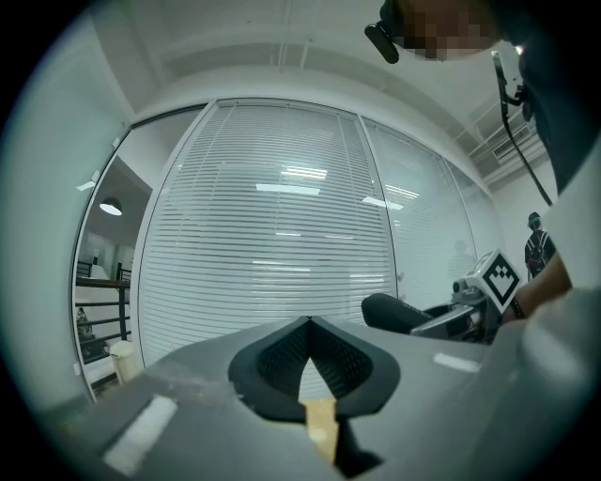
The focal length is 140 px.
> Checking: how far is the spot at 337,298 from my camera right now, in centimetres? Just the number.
52.9
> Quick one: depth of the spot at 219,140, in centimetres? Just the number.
60.3
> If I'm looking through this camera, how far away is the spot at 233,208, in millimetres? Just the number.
540
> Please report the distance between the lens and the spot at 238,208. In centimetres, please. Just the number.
54.4
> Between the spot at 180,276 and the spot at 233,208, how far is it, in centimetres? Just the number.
34.8
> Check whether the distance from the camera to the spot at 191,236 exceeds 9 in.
yes
